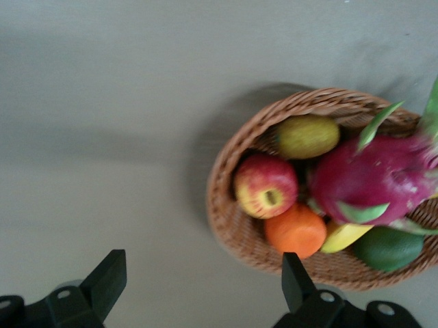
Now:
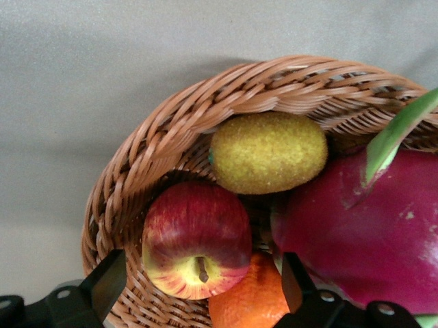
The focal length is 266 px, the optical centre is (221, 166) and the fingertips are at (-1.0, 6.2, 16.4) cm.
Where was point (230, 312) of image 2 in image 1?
[283, 226]
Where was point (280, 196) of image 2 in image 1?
[314, 160]
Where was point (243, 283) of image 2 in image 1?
[290, 212]
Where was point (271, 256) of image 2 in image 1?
[304, 200]
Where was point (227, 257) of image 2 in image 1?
[285, 191]
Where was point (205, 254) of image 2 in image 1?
[274, 189]
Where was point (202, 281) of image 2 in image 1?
[271, 206]
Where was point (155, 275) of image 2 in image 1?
[248, 200]
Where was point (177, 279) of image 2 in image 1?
[259, 203]
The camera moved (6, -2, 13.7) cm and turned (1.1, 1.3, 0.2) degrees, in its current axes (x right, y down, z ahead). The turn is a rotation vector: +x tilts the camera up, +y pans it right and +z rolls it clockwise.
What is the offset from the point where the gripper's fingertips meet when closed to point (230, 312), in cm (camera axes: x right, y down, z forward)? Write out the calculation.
Match in image 1: (283, 226)
Lens distortion: small
Corrected for the turn = (283, 226) rotated by (-1.1, -1.3, -0.2) degrees = (277, 231)
Disparity in y = 231 - 312 = -81 px
Pixels from centre = 231 - 166 = 65 px
Depth = (focal length * move down - pixels from centre * move ahead) / disparity = (266 * (-2) - 65 * 13.7) / (-81) = (-532 - 890.5) / (-81) = -1422.5 / (-81) = 17.6 cm
Right of the camera = (x - centre x) * depth / focal length = (230 - 221) * 17.6 / 266 = 0.6 cm
Down from the camera = (y - centre y) * depth / focal length = (312 - 166) * 17.6 / 266 = 9.7 cm
From the fingertips = (right, down, depth) - fingertips = (0.6, 9.7, 17.6) - (-1.0, 6.2, 16.4) = (1.6, 3.5, 1.2) cm
Between the fingers? no
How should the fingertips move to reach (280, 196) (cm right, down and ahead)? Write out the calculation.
Match in image 1: (314, 160)
Lens distortion: small
Corrected for the turn = (314, 160) rotated by (-1.1, -1.3, -0.2) degrees = (307, 165)
Disparity in y = 165 - 196 = -31 px
Pixels from centre = 165 - 166 = -1 px
Depth = (focal length * move down - pixels from centre * move ahead) / disparity = (266 * (-2) - (-1) * 13.7) / (-31) = (-532 - (-13.7)) / (-31) = -518.3 / (-31) = 16.7 cm
Right of the camera = (x - centre x) * depth / focal length = (280 - 221) * 16.7 / 266 = 3.7 cm
Down from the camera = (y - centre y) * depth / focal length = (196 - 166) * 16.7 / 266 = 1.9 cm
From the fingertips = (right, down, depth) - fingertips = (3.7, 1.9, 16.7) - (-1.0, 6.2, 16.4) = (4.7, -4.3, 0.3) cm
Between the fingers? no
